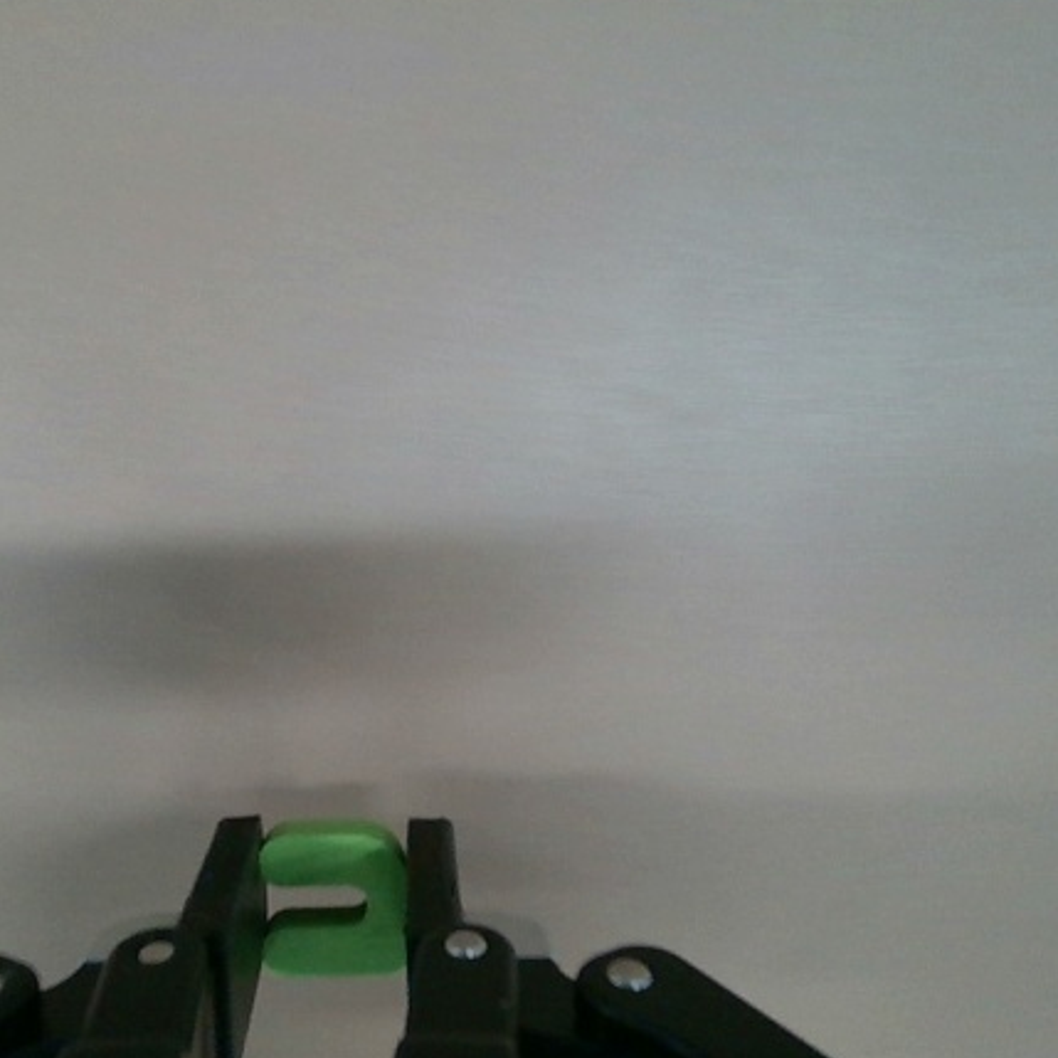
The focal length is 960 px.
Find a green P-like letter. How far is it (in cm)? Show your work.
Pixel: (334, 940)
Edge pixels: (332, 822), (332, 975)
Size in the image = 975 - 822 = 153 px
Physical size ~ 2.5 cm
Depth = focal length * physical size / size in the image = 960 * 2.5 / 153 = 15.7 cm
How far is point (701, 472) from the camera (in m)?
0.185
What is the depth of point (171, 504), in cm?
19.2
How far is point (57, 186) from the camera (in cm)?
19.2
